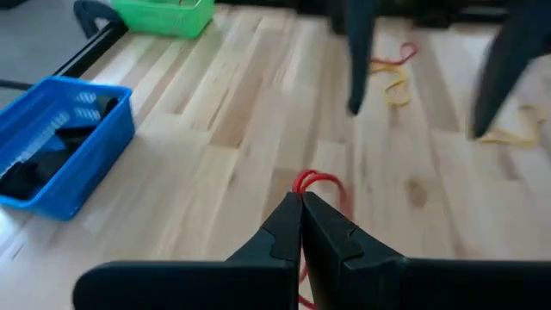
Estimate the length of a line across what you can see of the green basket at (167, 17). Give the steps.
True span: about 14.7 cm
Opposite edges: (123, 19), (210, 19)
Span in the image = 210 - 123 = 87 px
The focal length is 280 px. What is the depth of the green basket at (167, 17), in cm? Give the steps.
Depth = focal length * true span / span in the image = 280 * 14.7 / 87 = 47.3 cm
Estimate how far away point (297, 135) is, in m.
0.34
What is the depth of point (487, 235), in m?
0.26
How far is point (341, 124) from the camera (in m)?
0.35
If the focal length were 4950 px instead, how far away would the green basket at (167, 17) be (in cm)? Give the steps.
Depth = focal length * true span / span in the image = 4950 * 14.7 / 87 = 836.4 cm
